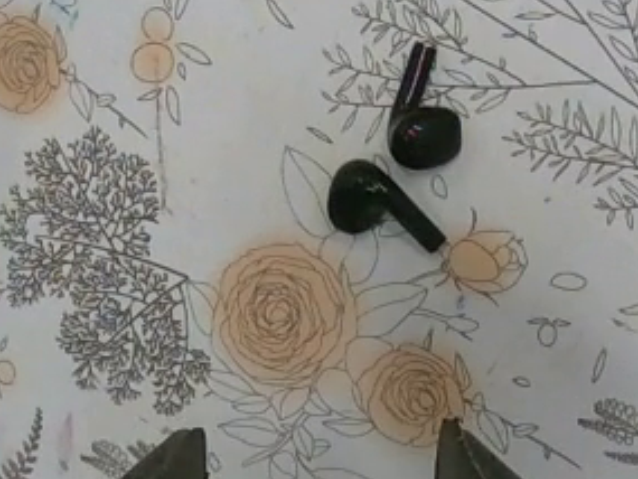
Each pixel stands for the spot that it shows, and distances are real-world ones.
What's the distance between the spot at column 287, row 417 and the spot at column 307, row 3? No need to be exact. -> I'd say 11 cm.
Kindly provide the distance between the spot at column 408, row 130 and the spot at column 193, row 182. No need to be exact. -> roughly 6 cm
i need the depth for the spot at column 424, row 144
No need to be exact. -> 21 cm or so.
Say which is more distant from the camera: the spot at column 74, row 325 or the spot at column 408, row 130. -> I'd go with the spot at column 74, row 325.
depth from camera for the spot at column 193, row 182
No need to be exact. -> I'd estimate 24 cm.
